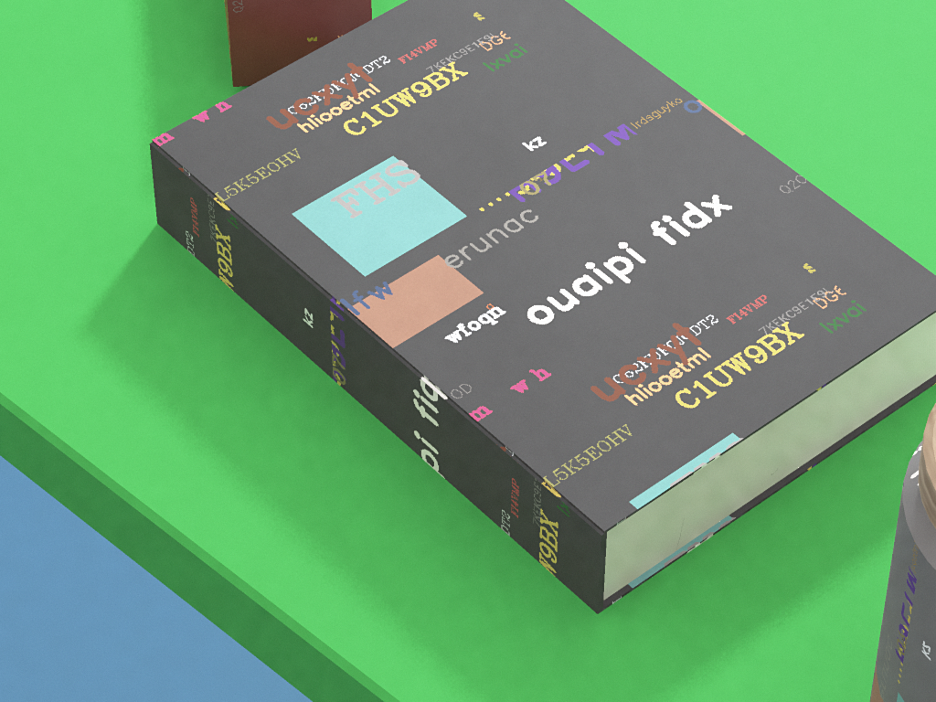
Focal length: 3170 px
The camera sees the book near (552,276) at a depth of 36.0 in.
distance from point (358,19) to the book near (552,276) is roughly 5.4 in
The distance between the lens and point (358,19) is 39.6 in.
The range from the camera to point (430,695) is 33.6 in.
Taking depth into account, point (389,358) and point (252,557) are 2.7 in apart.
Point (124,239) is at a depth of 38.3 in.
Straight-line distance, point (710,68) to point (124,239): 7.9 in.
